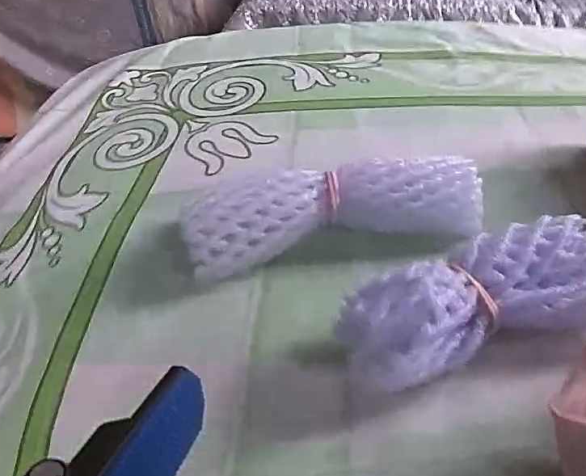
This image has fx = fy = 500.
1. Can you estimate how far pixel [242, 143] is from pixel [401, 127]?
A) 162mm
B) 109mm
B
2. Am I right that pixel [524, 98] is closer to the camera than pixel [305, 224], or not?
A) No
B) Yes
A
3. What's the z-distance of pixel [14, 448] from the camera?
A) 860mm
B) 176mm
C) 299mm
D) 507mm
B
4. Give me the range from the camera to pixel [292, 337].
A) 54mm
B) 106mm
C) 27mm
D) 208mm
D
